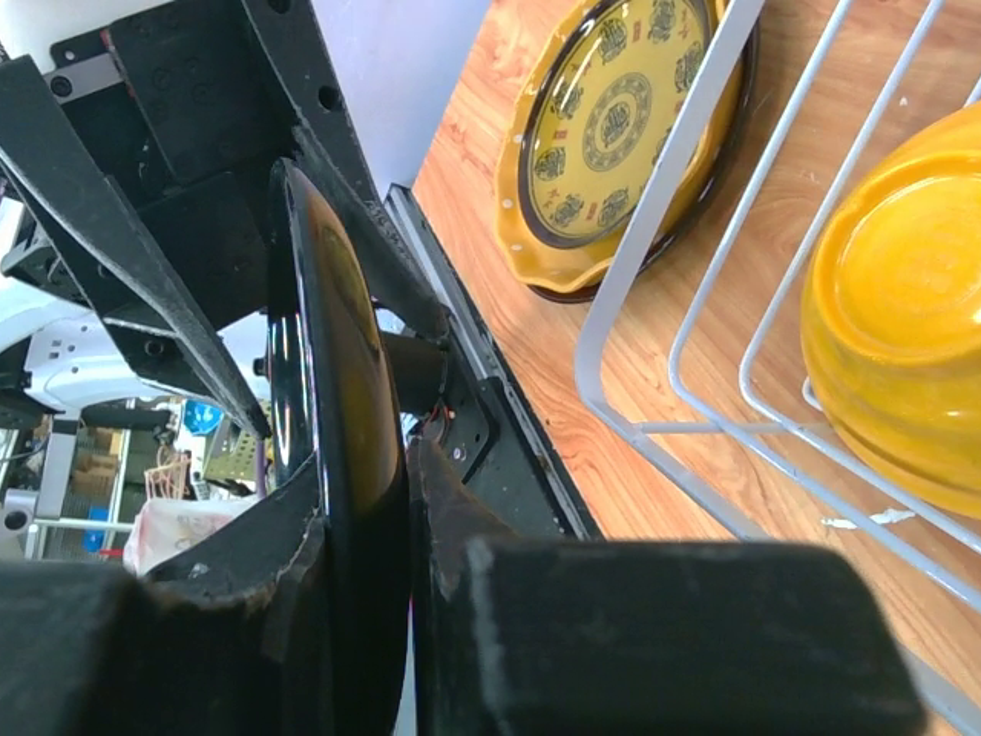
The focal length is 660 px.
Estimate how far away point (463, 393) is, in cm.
51.3
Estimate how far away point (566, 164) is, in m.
0.41
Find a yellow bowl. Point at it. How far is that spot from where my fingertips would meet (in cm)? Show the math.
Where the fingertips would meet: pixel (385, 444), depth ≈ 14.9 cm
Yellow bowl: pixel (935, 298), depth ≈ 16.1 cm
Ahead = object depth − fingertip depth = 16.1 − 14.9 = 1.2 cm
Right of the fingertips ≈ 13.6 cm
Down from the fingertips ≈ -3.4 cm
Total distance = √(ahead² + right² + down²) = √(1.2² + 13.6² + (-3.4)²) = 14.1 cm
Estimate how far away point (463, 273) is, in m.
0.57
